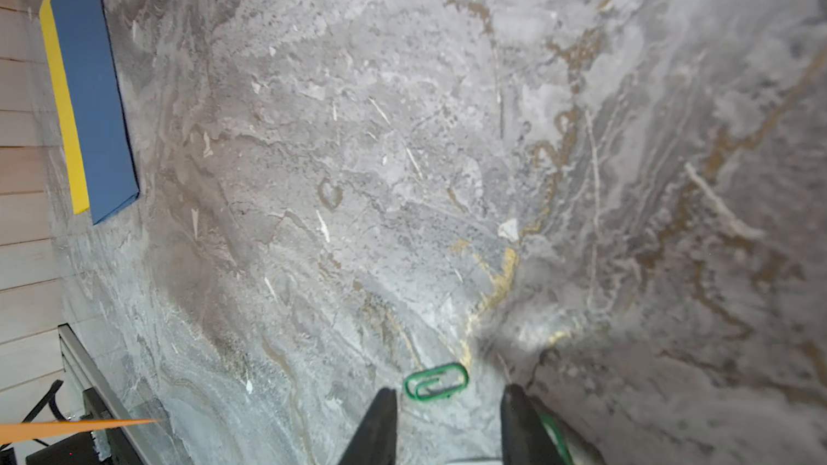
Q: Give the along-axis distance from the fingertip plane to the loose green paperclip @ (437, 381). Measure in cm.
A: Around 2.0 cm
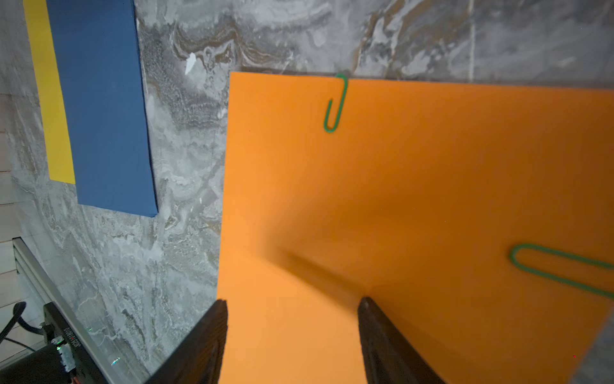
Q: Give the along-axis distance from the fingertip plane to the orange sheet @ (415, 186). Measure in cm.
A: Around 1.0 cm
